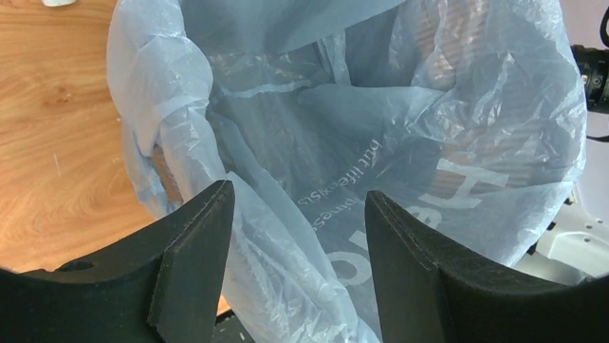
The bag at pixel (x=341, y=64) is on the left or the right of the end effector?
right

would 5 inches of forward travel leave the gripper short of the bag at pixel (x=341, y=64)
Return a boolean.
true

